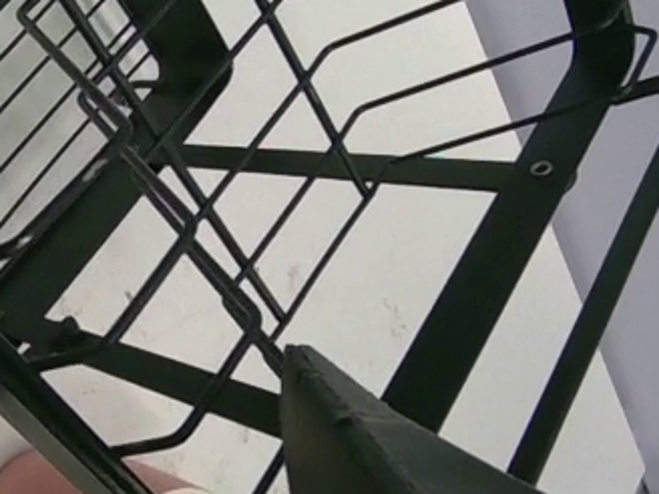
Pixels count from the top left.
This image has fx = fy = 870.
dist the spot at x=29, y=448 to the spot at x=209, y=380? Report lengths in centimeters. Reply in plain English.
Just about 19.5 centimeters.
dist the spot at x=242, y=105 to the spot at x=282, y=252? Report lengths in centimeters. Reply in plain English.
Just about 9.5 centimeters.
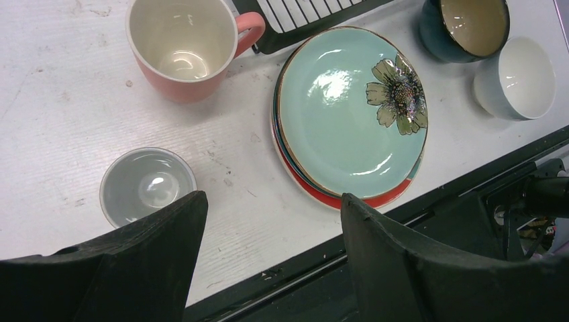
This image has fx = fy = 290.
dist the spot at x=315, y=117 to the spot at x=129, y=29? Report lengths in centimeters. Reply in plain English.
Just about 20.7 centimeters.
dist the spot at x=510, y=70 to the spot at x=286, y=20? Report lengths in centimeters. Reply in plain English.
Just about 35.3 centimeters.
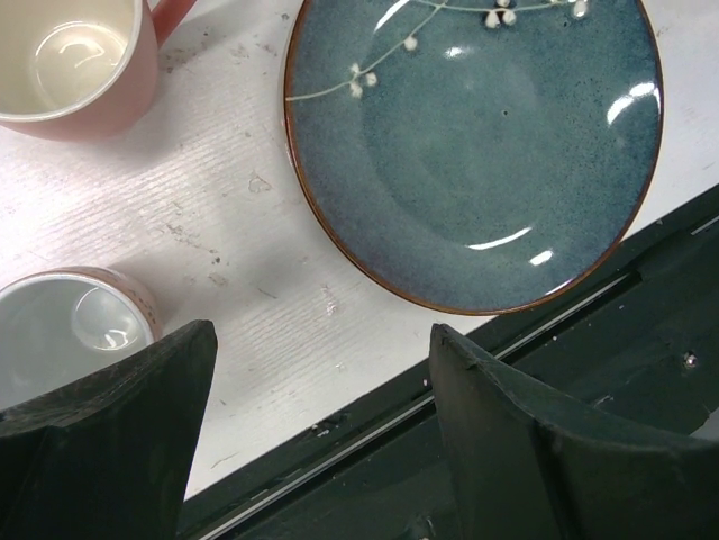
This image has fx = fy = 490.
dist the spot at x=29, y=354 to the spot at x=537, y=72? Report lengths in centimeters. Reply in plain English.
Just about 28.8 centimeters.
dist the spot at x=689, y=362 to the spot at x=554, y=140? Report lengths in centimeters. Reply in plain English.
Just about 22.2 centimeters.
